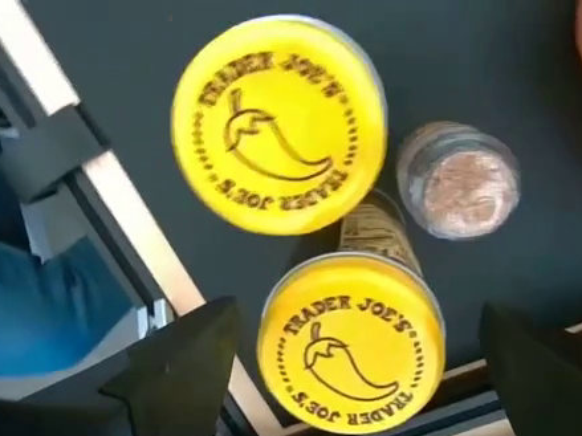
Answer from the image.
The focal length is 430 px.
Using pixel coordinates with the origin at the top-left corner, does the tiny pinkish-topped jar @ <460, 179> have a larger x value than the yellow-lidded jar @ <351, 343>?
yes
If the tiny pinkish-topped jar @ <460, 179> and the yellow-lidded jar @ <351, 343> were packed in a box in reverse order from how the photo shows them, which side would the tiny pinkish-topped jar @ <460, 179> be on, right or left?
left
